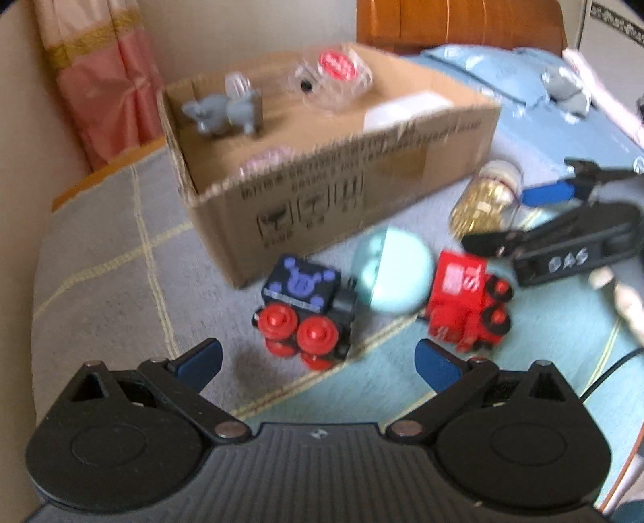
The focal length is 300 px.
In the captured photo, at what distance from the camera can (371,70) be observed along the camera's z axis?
30.3 centimetres

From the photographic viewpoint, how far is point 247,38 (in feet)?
2.41

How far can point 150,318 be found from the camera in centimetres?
17.2

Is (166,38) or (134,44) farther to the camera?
(166,38)

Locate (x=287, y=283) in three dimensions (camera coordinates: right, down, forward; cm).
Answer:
(-1.6, 0.7, 15.3)

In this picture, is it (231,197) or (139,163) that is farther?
(139,163)

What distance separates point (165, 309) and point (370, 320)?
12.9 cm

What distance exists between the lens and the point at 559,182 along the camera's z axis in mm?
181

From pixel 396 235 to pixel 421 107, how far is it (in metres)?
0.12

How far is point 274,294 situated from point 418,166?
0.421ft

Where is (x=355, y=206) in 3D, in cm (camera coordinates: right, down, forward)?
(2.3, -3.9, 18.4)

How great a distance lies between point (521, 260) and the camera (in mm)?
121

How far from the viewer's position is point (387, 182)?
0.18m

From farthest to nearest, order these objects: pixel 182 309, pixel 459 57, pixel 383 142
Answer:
pixel 459 57 → pixel 182 309 → pixel 383 142

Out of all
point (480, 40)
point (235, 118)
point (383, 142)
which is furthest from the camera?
point (480, 40)

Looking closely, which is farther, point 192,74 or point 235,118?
point 192,74

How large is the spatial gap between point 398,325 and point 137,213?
0.761 ft

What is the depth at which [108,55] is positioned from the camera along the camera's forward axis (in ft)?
1.17

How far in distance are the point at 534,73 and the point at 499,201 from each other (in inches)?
41.10

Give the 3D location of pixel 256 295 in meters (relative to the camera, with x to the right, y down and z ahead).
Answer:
(-0.038, 0.016, 0.181)

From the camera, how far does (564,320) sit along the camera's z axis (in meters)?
0.16

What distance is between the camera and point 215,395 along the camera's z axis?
14.5 cm

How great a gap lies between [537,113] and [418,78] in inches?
27.23
